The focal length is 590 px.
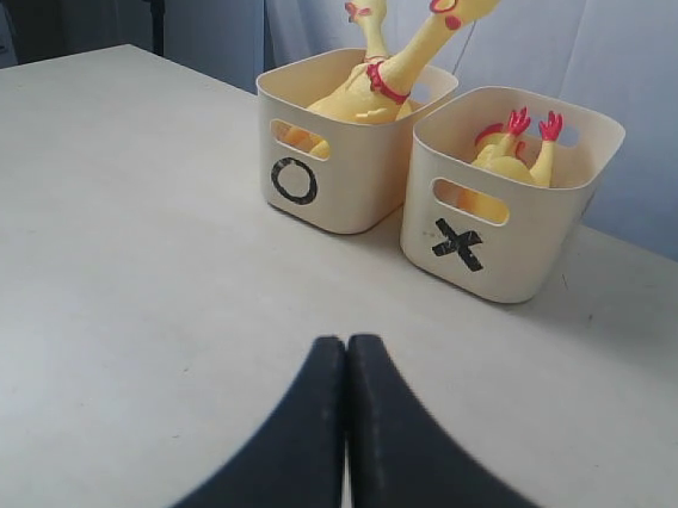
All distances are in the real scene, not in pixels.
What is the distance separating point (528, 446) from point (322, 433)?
424mm

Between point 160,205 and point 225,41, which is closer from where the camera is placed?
point 160,205

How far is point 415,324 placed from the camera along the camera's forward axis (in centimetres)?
55.8

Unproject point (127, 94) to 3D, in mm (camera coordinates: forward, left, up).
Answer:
(932, 337, 254)

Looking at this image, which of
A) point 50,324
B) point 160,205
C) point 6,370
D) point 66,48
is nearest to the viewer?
point 6,370

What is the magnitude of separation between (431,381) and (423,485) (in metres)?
0.45

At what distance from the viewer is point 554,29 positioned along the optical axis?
79.6 cm

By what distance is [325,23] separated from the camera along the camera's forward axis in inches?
43.12

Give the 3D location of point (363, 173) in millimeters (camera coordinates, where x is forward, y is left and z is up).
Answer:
(609, -26, 84)

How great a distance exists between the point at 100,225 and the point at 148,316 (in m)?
0.16

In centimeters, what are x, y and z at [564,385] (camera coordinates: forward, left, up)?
(51.4, -19.3, -11.3)

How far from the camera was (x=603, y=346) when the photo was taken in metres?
0.56

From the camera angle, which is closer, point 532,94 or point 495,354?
point 495,354

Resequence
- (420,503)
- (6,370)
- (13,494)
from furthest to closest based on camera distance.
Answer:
(6,370) > (13,494) > (420,503)

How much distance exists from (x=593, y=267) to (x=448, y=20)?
33.4cm

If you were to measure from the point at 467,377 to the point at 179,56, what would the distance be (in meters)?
1.33

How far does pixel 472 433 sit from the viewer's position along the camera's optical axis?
46.5 cm

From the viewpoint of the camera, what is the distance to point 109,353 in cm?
49.5

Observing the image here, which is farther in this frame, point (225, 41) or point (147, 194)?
point (225, 41)

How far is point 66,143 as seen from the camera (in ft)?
2.56

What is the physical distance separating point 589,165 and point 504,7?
302 mm

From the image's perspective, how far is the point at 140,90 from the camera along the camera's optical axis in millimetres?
954

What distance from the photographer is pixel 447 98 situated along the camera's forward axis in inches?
26.89
